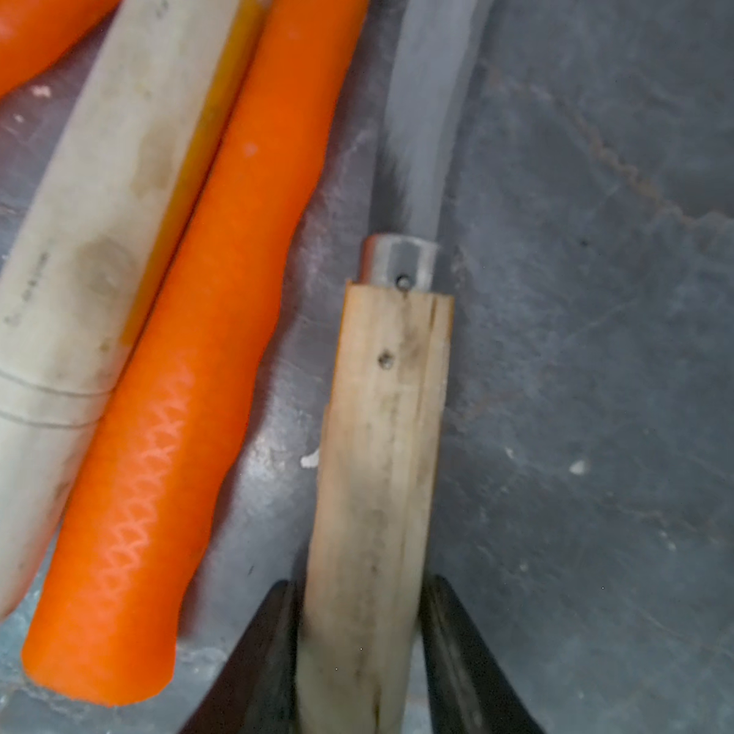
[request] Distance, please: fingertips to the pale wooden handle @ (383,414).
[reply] approximately 4.8 cm
